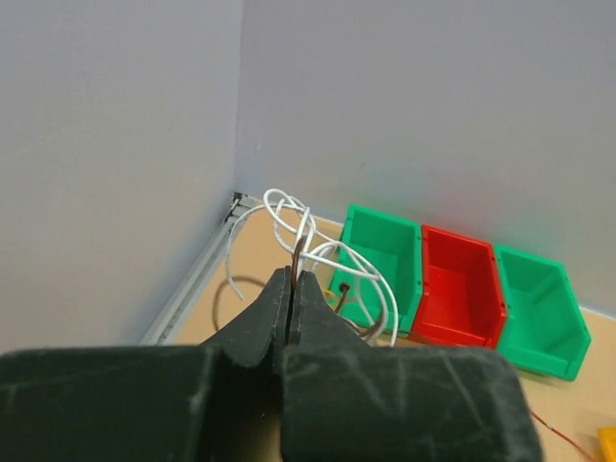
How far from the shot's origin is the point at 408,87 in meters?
0.49

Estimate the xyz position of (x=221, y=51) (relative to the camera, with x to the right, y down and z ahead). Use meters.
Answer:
(-0.112, -0.233, 0.471)

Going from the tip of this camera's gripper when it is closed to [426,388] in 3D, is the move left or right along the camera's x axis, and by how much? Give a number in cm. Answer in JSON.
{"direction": "right", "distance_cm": 1.6}

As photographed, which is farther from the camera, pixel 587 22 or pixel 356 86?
pixel 356 86

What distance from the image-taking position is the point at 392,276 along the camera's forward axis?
0.62 m

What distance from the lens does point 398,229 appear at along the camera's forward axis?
23.92 inches

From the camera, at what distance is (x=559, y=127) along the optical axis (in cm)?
47.5

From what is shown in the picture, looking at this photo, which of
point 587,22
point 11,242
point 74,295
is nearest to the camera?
point 11,242

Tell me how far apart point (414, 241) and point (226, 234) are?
1.002 ft

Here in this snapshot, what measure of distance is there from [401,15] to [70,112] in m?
0.37

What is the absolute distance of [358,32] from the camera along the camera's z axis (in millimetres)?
467

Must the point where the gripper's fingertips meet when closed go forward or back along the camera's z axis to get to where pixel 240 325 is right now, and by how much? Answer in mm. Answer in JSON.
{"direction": "back", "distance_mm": 59}

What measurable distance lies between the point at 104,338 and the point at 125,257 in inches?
3.83

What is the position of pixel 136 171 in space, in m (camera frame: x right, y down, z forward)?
(-0.175, -0.065, 0.376)

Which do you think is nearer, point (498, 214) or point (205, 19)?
point (205, 19)

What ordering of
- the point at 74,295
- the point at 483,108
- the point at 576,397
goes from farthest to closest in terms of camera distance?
the point at 576,397 > the point at 483,108 > the point at 74,295

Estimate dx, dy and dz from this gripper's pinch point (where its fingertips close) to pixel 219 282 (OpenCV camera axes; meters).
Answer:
(-0.127, 0.051, 0.400)

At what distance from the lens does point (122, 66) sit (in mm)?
306

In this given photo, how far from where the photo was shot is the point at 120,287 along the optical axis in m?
0.42

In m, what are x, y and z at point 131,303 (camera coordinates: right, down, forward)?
(-0.219, 0.082, 0.458)

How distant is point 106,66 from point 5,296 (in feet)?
0.61

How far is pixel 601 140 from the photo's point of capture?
471 millimetres

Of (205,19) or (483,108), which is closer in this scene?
(205,19)

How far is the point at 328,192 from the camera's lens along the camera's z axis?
2.143ft

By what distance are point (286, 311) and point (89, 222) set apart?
0.30 metres

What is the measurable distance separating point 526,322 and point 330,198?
379mm

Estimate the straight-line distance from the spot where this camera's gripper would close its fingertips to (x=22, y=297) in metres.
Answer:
0.25
